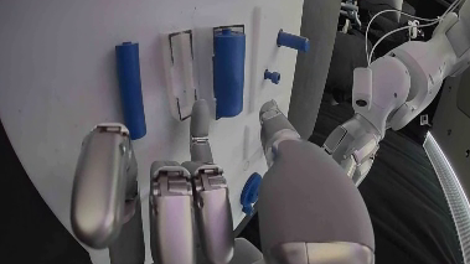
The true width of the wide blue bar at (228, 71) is 2.5 centimetres.
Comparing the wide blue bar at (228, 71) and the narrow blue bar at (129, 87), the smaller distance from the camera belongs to the narrow blue bar.
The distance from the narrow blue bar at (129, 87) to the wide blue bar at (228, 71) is 7.5 centimetres.
